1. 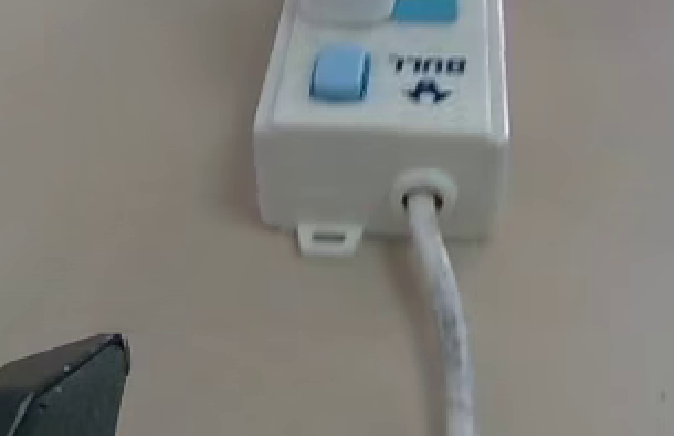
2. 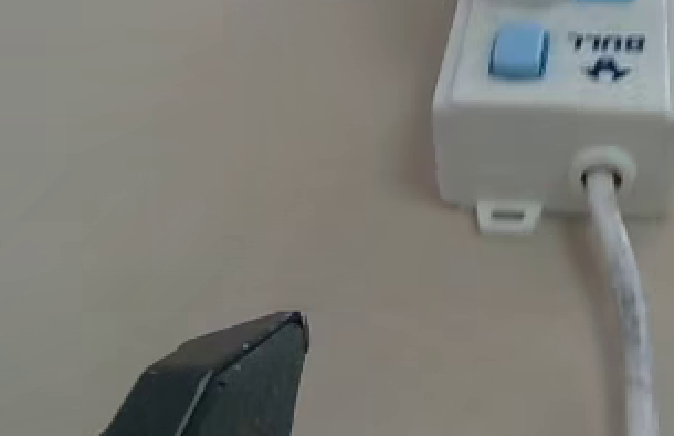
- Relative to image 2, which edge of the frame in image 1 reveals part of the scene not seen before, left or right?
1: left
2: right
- 2: right
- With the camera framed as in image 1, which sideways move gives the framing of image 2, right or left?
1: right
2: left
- 2: left
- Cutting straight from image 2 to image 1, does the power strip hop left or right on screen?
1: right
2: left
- 2: left
